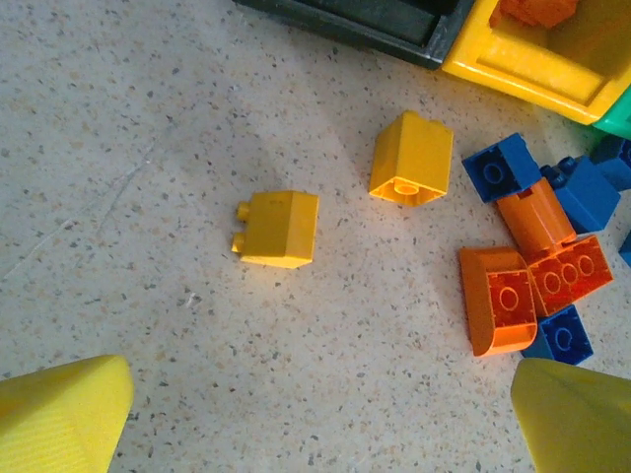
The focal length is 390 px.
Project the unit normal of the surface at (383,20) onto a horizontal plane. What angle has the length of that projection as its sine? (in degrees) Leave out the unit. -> 45
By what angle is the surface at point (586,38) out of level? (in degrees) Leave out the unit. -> 89
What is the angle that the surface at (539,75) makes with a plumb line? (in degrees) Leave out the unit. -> 47
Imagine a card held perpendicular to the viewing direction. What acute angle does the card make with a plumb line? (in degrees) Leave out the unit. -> 69
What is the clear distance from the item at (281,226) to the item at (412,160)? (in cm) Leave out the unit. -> 4
